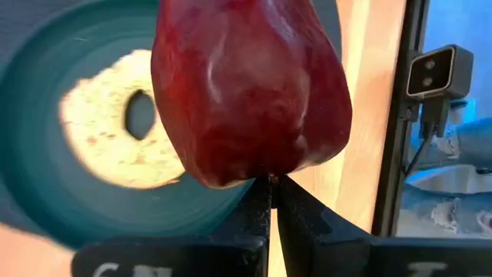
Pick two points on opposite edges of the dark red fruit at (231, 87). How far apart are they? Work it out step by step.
Real size ~ 6.7 cm
Opposite edges: (156, 100), (342, 69)
Size in the image = sqrt((342 - 156)**2 + (100 - 69)**2) = 189 px
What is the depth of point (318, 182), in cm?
25.7
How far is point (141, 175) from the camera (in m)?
0.19
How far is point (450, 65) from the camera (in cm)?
23.1
